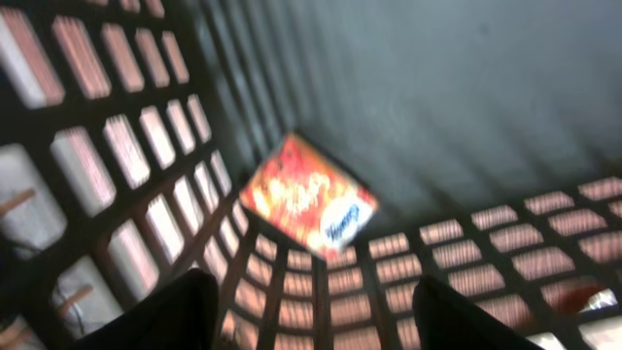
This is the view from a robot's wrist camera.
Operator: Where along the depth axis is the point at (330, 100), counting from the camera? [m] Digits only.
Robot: 0.204
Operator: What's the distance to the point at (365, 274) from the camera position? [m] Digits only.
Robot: 0.198
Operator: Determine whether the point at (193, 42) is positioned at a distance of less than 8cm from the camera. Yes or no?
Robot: No.
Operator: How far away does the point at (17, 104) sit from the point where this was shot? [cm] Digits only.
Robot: 8.3
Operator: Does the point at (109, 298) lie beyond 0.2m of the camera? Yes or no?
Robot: No.
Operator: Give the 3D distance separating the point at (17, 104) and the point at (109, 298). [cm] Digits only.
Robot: 6.1
